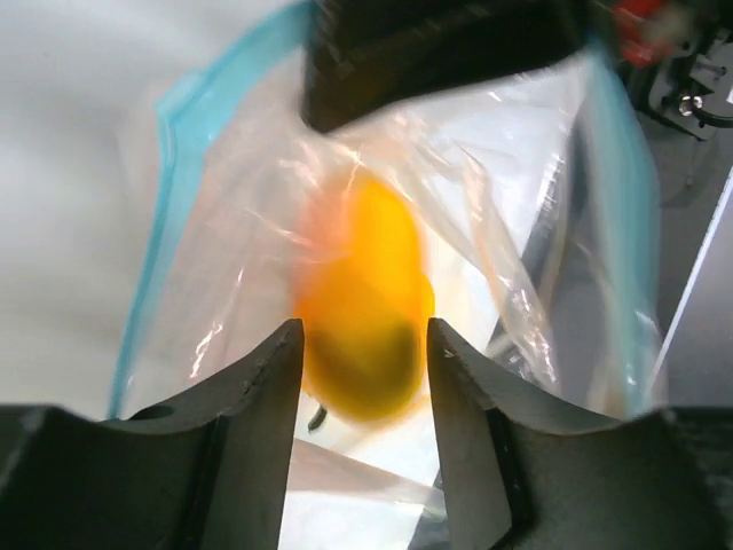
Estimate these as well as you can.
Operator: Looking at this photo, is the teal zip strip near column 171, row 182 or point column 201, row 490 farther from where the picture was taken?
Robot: The teal zip strip near column 171, row 182 is more distant.
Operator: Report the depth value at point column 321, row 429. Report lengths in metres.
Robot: Close to 0.293 m.
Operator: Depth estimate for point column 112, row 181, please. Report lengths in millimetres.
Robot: It's roughly 236 mm from the lens.
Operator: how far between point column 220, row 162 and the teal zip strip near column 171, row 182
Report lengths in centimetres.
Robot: Best guess: 2.8 cm.
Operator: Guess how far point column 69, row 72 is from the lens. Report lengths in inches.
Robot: About 8.8 in from the camera.
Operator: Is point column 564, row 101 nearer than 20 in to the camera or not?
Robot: Yep.
